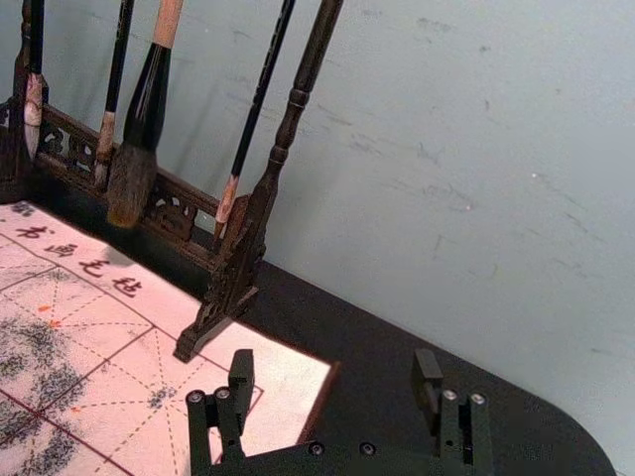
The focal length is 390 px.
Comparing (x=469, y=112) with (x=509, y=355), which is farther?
(x=509, y=355)

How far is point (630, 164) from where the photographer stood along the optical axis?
323 mm

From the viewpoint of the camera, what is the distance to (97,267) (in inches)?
13.37

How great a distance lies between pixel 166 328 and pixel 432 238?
0.853ft

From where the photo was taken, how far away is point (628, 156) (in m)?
0.322

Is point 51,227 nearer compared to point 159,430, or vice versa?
point 159,430

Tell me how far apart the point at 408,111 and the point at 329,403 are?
26.4 centimetres

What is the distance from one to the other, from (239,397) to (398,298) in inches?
12.01

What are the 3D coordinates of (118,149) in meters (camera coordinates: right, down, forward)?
(-0.145, -0.066, 0.286)

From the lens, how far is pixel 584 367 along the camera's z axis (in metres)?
0.388

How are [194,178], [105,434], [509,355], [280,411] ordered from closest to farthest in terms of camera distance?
[105,434] < [280,411] < [509,355] < [194,178]

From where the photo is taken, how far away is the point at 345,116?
380 millimetres

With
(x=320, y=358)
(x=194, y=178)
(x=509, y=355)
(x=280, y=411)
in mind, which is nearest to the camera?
(x=280, y=411)

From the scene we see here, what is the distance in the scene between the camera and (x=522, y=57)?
1.055 ft

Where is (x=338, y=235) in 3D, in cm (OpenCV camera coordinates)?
(2.5, -0.3, 42.0)

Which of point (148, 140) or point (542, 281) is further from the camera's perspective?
point (542, 281)

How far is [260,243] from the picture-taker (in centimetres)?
30.7

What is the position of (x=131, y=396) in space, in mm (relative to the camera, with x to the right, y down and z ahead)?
(-119, 102, 250)

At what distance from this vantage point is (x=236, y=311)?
338 millimetres

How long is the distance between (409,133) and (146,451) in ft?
1.062

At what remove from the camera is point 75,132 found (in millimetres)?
330

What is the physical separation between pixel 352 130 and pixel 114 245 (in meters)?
0.256

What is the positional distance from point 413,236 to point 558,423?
0.235 m
